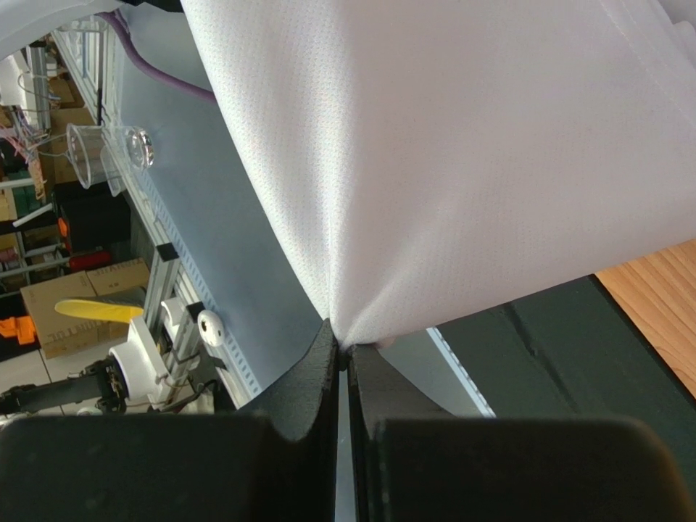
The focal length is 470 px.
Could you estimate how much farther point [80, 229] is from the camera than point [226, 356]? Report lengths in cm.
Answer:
328.7 cm
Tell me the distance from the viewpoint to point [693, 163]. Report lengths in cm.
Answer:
15.1 cm
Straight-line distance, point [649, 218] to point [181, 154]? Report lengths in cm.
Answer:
58.1 cm
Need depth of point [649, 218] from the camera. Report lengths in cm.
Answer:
14.3 cm
